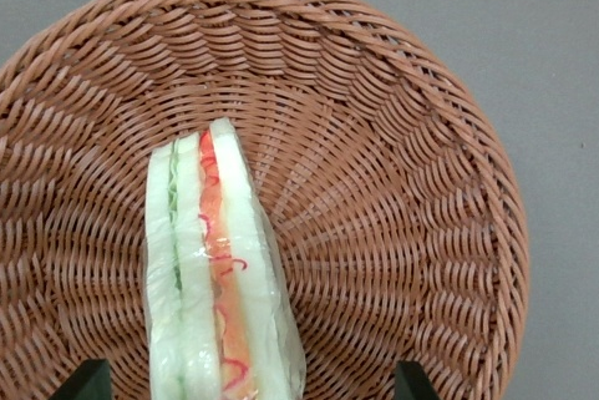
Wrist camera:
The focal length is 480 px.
closest to fingertips? the round reddish-brown wicker basket at pixel (x=389, y=158) / the plastic-wrapped sandwich at pixel (x=218, y=308)
Answer in a sentence.
Answer:
The jaws are nearer to one of the round reddish-brown wicker basket at pixel (x=389, y=158) and the plastic-wrapped sandwich at pixel (x=218, y=308), namely the plastic-wrapped sandwich.
